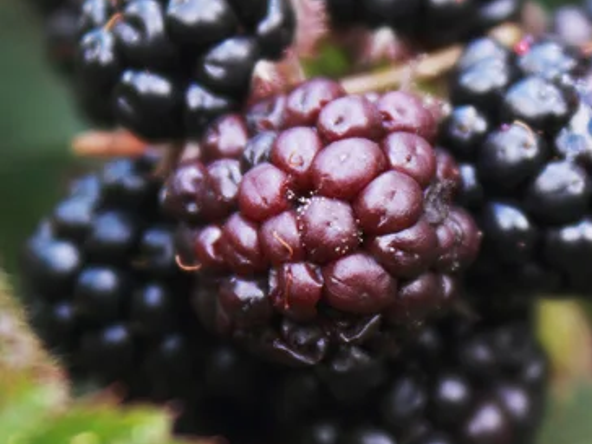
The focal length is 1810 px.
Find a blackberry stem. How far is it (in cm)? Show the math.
Location: (423, 65)
Opposite edges: (347, 91), (522, 33)
Size in pixels = sqrt((522 - 347)**2 + (91 - 33)**2) = 184 px
Actual size ~ 1.2 cm
Distance = focal length * actual size / size in pixels = 1810 * 1.2 / 184 = 11.8 cm
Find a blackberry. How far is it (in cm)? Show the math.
Location: (321, 222)
Opposite edges: (187, 248), (451, 199)
Size in pixels = sqrt((451 - 187)**2 + (248 - 199)**2) = 269 px
Actual size ~ 1.6 cm
Distance = focal length * actual size / size in pixels = 1810 * 1.6 / 269 = 10.8 cm
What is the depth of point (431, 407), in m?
0.118
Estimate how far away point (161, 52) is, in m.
0.112
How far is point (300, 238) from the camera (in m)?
0.103
